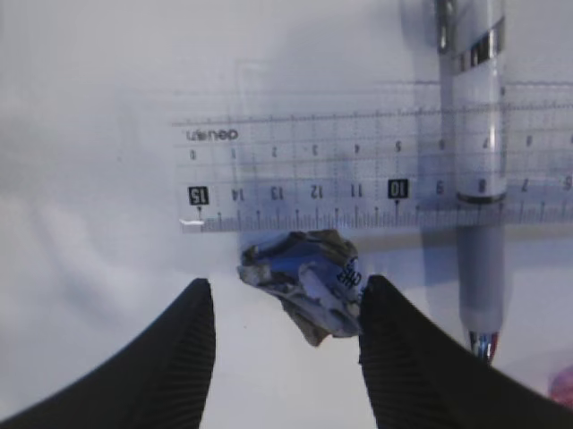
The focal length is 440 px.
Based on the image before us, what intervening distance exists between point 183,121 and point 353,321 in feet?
0.243

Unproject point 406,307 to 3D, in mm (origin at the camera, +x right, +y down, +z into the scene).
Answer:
(26, 24, 98)

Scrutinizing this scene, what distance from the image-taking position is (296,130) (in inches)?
4.27

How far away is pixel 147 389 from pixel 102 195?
0.089 metres

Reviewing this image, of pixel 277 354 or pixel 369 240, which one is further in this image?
pixel 277 354

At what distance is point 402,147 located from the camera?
0.363 ft

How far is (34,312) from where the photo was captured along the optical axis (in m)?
0.167

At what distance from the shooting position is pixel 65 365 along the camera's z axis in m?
0.172

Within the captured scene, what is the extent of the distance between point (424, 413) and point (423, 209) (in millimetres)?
53

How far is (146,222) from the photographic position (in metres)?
0.144

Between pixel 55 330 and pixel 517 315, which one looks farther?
pixel 55 330

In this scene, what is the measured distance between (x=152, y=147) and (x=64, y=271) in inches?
2.39

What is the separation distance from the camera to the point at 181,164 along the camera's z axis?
4.40 inches

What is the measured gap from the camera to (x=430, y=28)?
0.354 ft

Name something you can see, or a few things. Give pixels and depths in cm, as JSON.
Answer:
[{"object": "crumpled paper", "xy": [304, 281], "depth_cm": 11.7}]

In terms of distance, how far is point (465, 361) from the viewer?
77 millimetres

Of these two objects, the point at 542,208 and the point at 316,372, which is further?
the point at 316,372

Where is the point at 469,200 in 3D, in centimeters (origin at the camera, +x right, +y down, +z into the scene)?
(4.6, 0.1, 11.1)
